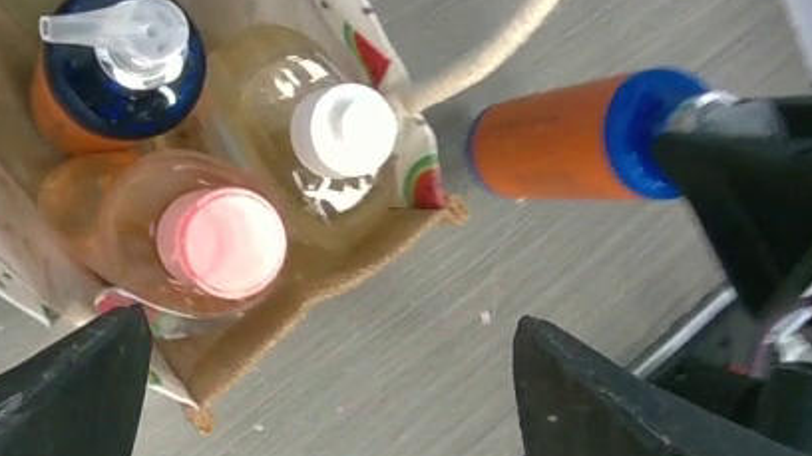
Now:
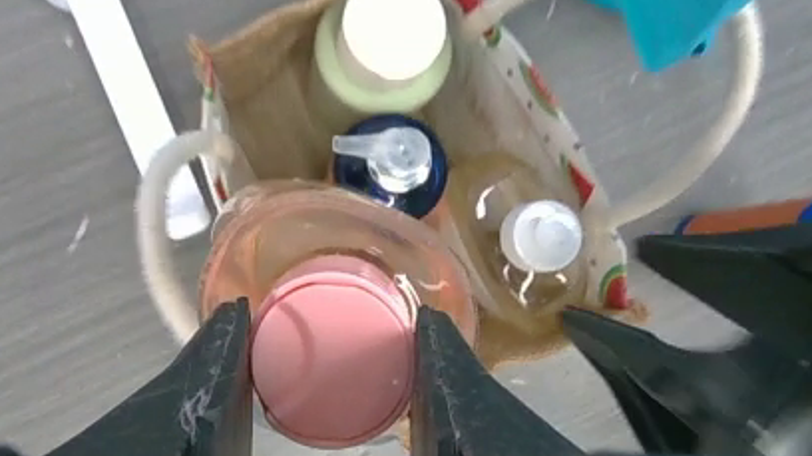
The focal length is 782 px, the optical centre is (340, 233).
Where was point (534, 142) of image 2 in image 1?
[308, 10]
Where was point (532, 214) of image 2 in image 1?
[333, 99]
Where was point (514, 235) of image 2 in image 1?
[311, 131]
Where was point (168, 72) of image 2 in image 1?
out of view
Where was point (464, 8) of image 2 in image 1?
out of view
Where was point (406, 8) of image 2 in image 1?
out of view
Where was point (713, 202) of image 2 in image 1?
hidden
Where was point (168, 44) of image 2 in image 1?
out of view
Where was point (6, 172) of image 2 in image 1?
out of view
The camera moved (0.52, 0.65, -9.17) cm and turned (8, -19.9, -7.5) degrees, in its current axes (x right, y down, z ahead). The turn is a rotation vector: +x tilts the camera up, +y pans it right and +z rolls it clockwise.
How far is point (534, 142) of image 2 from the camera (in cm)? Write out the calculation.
Same point in image 1: (308, 10)
Lens distortion: small
Corrected for the turn = (308, 10) rotated by (-8, 19.9, 7.5) degrees = (607, 132)
Parallax in x = 607 - 534 = 73 px
Pixels from centre = 607 - 340 = 267 px
Depth = (focal length × move right - pixels from centre × move ahead) / parallax = (782 × 0.52 - 267 × (-9.17)) / 73 = (406.64 - (-2448.39)) / 73 = 2855.03 / 73 = 39.1 cm
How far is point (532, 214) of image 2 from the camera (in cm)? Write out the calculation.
Same point in image 1: (333, 99)
Lens distortion: small
Corrected for the turn = (333, 99) rotated by (-8, 19.9, 7.5) degrees = (625, 224)
Parallax in x = 625 - 532 = 93 px
Pixels from centre = 625 - 340 = 285 px
Depth = (focal length × move right - pixels from centre × move ahead) / parallax = (782 × 0.52 - 285 × (-9.17)) / 93 = (406.64 - (-2613.45)) / 93 = 3020.09 / 93 = 32.5 cm
